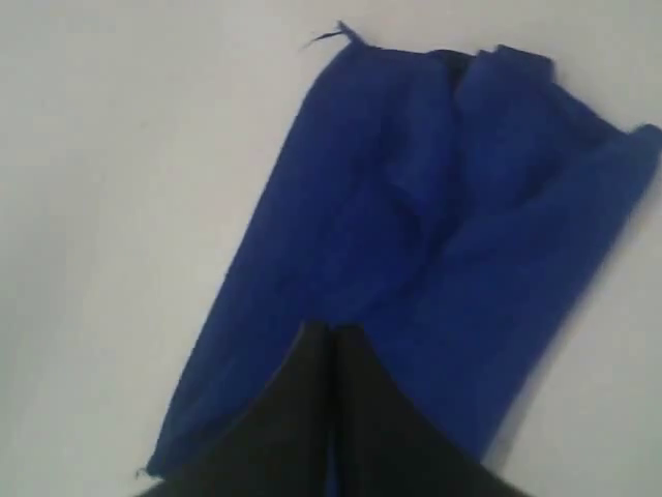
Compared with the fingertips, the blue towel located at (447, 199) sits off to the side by 6.8 cm to the right.
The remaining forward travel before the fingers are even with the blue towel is 16.8 cm.
